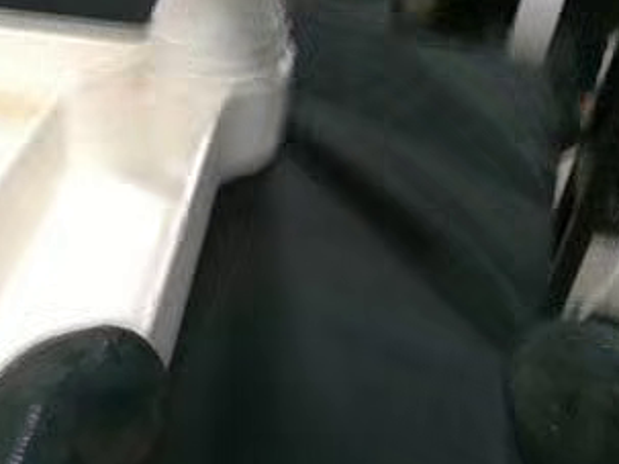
Operator: For this photo, is point [485, 211] or point [33, 225] closer to the camera?
(A) point [33, 225]
(B) point [485, 211]
Robot: A
Operator: Which is the far one, point [383, 90] or point [340, 401]?
(A) point [340, 401]
(B) point [383, 90]
Robot: B
Operator: Seen from the camera, which is farther off, point [421, 254] or point [558, 462]?
(A) point [558, 462]
(B) point [421, 254]
Robot: B
Operator: How far back from the lens is point [560, 370]?
(A) 4 inches
(B) 7 inches
Robot: A
